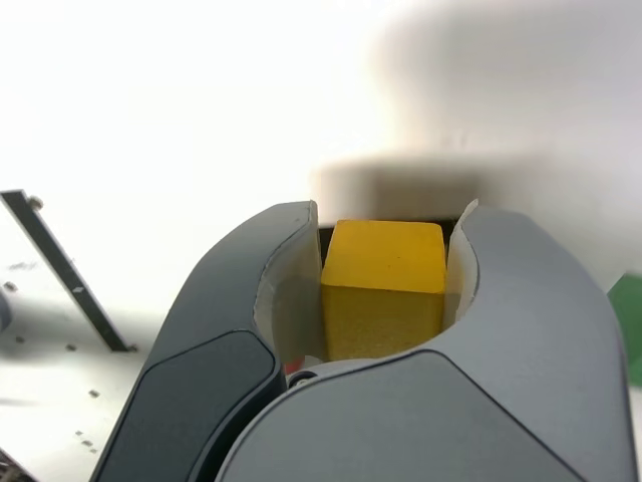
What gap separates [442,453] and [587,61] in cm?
16.5

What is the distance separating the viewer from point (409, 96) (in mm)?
170

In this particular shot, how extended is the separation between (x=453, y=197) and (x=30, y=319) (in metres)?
0.342

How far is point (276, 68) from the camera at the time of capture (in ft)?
0.568

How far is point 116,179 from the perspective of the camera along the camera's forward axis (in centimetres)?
22.4

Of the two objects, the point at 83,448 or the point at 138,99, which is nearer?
the point at 138,99

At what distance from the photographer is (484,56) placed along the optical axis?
0.511 feet

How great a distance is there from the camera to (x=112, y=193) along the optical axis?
0.230 m

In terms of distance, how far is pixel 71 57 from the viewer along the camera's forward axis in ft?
0.616

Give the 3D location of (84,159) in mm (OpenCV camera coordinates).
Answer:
(-132, -47, 220)

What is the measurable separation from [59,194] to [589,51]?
0.921 feet

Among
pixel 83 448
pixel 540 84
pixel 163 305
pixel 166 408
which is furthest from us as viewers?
pixel 83 448

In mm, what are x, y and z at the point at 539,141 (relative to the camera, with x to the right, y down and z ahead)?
(97, -44, 170)

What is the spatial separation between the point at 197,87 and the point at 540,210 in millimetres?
175

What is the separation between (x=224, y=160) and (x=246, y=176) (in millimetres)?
14

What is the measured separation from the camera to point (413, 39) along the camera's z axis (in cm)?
15.7

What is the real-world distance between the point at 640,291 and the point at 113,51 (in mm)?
279

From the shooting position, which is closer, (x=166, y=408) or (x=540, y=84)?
(x=166, y=408)

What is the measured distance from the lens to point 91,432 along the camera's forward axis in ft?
1.387

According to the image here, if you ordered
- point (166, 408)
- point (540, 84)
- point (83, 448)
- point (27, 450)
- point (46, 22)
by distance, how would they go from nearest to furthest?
point (166, 408) → point (540, 84) → point (46, 22) → point (83, 448) → point (27, 450)

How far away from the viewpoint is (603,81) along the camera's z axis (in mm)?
153

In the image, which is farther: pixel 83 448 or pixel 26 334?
pixel 83 448

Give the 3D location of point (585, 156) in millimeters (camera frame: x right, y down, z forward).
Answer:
(117, -37, 170)
